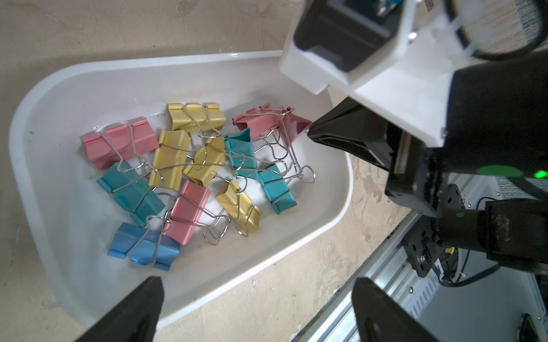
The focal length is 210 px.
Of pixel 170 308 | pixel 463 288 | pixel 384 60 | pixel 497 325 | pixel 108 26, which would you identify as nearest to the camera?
pixel 384 60

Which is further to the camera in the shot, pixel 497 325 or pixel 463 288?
pixel 497 325

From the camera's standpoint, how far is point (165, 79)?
15.4cm

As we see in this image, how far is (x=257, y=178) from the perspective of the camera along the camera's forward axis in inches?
9.01

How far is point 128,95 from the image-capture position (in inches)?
6.01

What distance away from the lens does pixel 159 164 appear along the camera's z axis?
17.9 centimetres

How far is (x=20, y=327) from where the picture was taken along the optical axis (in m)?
0.134

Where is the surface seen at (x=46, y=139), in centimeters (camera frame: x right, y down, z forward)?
(-14.0, -1.8, 11.8)

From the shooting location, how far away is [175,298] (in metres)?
0.141

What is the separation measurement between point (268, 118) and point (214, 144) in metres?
0.067

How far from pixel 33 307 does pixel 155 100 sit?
16.9 cm

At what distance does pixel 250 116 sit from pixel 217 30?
97 mm

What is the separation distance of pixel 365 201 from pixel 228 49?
10.71 inches

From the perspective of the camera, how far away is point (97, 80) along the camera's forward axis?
12.5 cm

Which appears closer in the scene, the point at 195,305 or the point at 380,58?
the point at 380,58

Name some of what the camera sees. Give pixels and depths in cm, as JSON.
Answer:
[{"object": "storage box", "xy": [15, 143], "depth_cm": 9.8}, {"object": "binder clips", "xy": [178, 169], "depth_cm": 18.0}]

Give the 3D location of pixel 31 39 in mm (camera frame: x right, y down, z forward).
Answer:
(-188, -95, 147)

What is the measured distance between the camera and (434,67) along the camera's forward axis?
88mm
